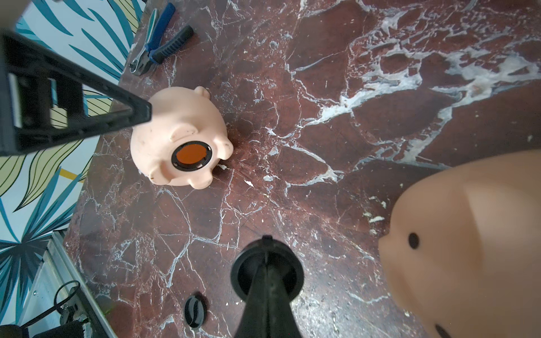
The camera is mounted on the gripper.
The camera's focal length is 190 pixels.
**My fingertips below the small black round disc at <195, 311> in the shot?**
No.

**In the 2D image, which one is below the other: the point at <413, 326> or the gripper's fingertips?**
In the 2D image, the point at <413, 326> is below the gripper's fingertips.

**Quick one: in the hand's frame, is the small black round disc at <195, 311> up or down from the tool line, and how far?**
It's 17.6 cm down.

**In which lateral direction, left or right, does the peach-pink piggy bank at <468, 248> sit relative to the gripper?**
The answer is right.

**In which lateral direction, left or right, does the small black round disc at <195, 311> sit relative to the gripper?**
The answer is left.

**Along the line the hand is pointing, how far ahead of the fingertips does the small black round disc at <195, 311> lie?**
7.7 cm from the fingertips.

